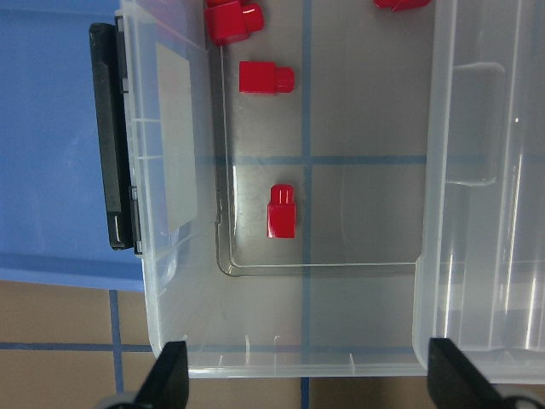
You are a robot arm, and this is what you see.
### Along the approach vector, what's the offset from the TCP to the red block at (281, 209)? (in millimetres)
273

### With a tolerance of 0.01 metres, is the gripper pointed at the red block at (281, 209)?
no

